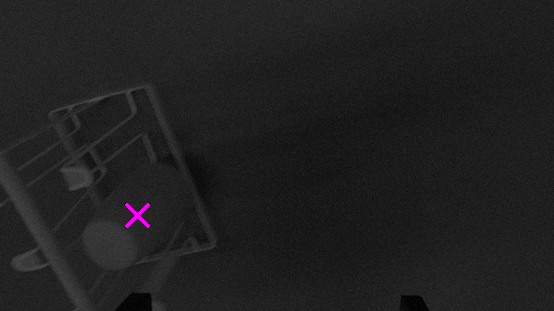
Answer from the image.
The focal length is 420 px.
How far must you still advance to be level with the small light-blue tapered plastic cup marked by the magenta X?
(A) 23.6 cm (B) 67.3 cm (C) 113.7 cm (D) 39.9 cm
A
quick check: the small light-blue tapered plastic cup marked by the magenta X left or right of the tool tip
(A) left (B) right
A
